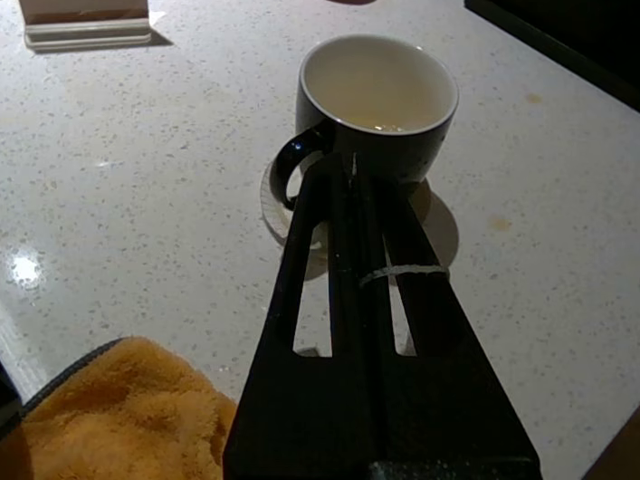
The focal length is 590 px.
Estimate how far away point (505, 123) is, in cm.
47.6
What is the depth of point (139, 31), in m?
0.50
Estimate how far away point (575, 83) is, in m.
0.52
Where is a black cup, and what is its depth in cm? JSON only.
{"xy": [377, 103], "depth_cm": 39.0}
